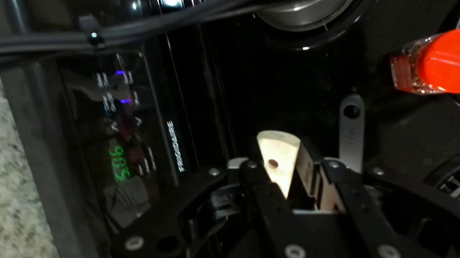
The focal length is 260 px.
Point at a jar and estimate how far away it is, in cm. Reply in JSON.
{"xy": [440, 62], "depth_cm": 23.6}
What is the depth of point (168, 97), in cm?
32.8
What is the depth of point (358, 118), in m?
0.30
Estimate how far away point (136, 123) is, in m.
0.30
